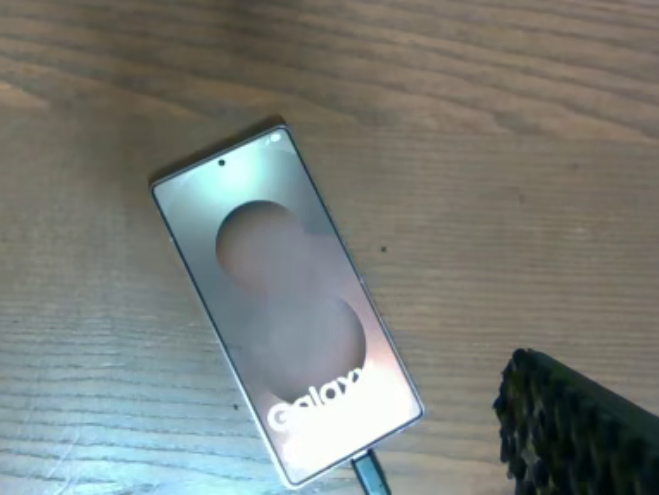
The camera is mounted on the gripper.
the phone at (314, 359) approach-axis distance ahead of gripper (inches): 5.4
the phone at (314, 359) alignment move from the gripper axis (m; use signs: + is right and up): +0.033, -0.123
